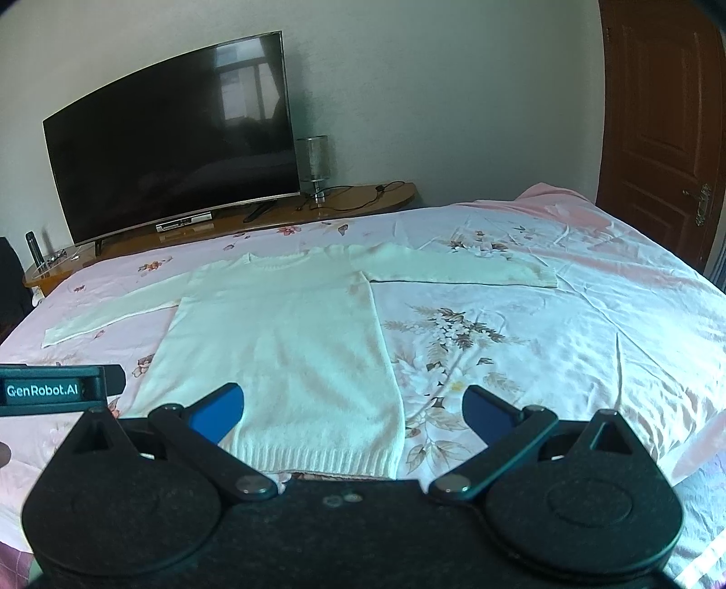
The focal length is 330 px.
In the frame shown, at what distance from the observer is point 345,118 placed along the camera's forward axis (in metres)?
1.37

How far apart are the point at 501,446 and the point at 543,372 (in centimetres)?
39.4

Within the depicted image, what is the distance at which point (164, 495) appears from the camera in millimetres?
48

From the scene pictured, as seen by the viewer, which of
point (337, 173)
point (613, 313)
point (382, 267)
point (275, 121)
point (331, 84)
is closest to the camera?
point (613, 313)

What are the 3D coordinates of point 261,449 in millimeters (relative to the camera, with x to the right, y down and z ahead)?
(-99, 151, 328)

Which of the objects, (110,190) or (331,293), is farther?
(110,190)

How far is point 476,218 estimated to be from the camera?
0.87 metres

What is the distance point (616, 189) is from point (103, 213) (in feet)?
8.54

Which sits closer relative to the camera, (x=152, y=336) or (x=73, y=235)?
(x=152, y=336)

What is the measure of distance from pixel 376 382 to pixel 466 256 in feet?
1.33

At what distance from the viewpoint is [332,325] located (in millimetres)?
517

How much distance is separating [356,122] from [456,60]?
59.0 centimetres

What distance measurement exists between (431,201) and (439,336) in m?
1.30

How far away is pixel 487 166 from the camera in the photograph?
1.53 metres

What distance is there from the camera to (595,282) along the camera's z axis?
55.5 cm

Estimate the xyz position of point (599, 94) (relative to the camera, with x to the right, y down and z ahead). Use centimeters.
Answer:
(143.0, -124.7, 126.9)

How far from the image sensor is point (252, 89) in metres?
1.04

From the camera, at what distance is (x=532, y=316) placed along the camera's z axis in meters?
0.50

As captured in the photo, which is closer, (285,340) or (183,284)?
(285,340)

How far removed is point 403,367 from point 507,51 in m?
1.71

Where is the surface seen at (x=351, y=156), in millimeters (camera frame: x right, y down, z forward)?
(-10, -706, 1465)

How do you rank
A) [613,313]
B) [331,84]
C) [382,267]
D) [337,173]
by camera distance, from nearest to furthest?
1. [613,313]
2. [382,267]
3. [331,84]
4. [337,173]

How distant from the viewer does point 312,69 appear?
4.026 ft
